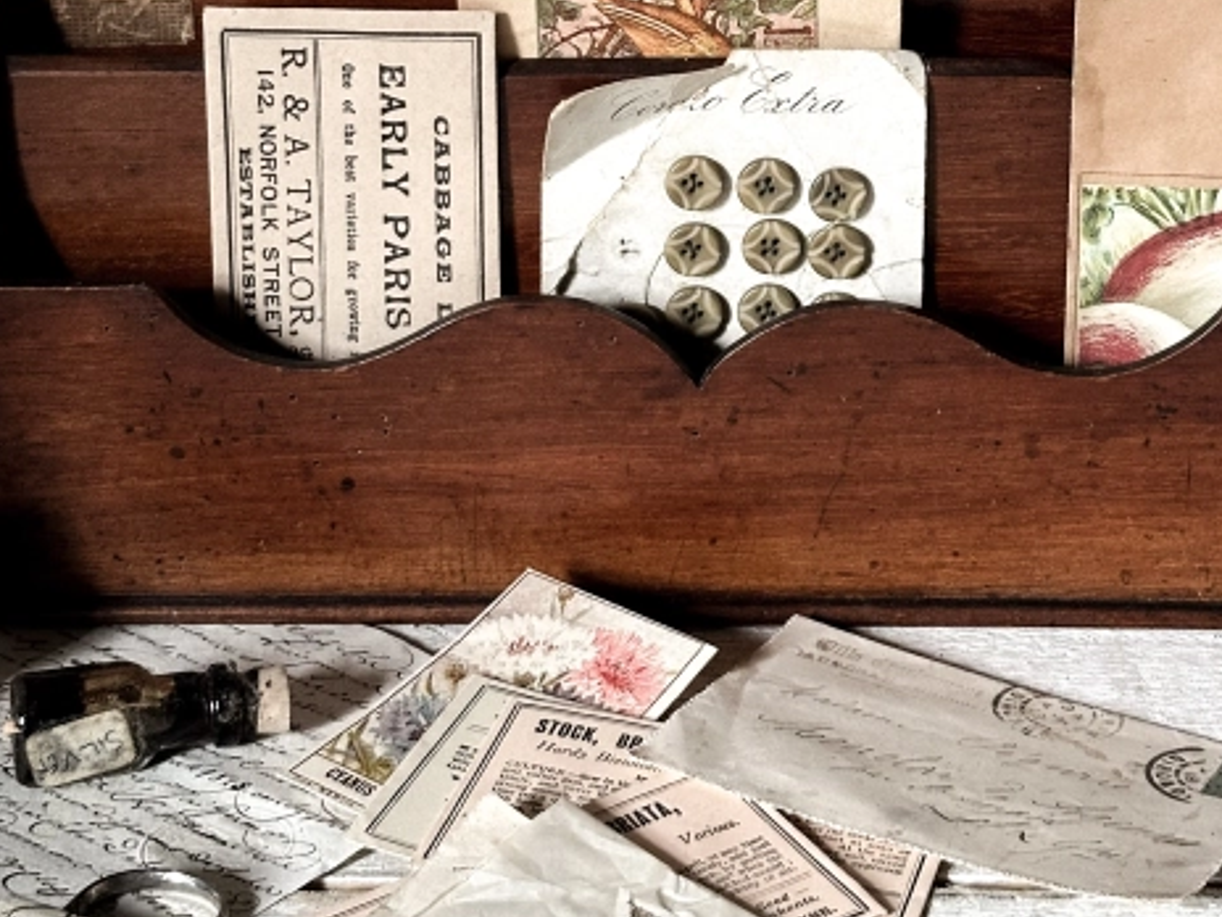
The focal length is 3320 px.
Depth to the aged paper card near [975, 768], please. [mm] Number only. 683
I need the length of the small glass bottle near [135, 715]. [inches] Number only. 2
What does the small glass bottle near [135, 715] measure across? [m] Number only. 0.02
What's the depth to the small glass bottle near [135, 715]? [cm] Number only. 68
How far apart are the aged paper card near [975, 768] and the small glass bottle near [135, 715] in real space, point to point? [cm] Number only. 17
